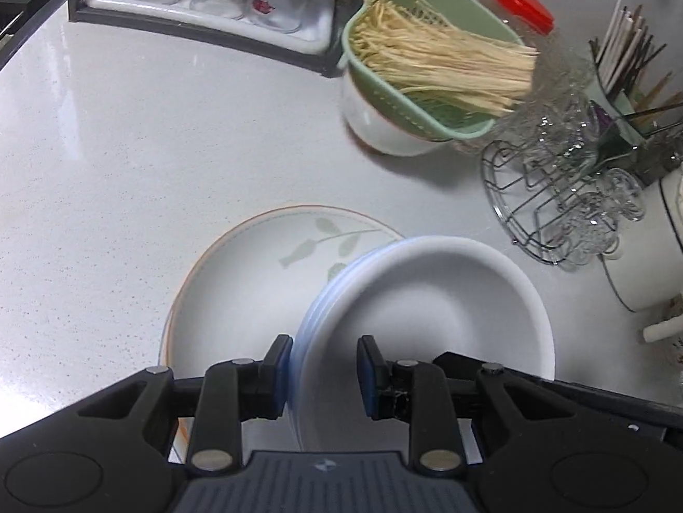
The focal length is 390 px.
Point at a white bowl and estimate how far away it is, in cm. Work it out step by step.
Position in the image: (375, 130)
Edges: (341, 94), (422, 154)
Apparent size = √((422 - 341)² + (154 - 94)²) = 101 px
Physical size ≈ 8.5 cm
Depth = focal length × physical size / apparent size = 390 × 8.5 / 101 = 32.8 cm
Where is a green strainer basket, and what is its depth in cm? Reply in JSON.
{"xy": [436, 118], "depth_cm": 28.5}
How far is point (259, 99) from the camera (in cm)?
32.6
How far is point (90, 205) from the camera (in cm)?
23.1
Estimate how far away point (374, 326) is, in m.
0.17
